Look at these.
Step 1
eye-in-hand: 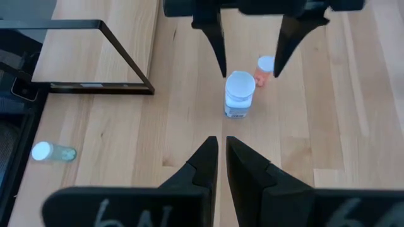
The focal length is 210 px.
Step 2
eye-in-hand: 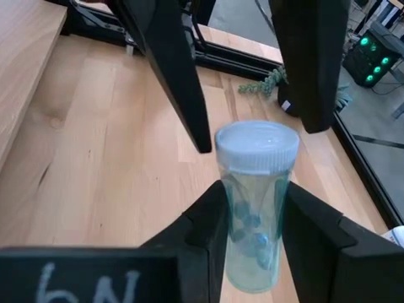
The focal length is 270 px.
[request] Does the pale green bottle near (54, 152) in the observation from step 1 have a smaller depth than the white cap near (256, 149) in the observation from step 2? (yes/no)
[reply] No
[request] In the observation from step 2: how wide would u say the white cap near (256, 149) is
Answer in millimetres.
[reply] 25
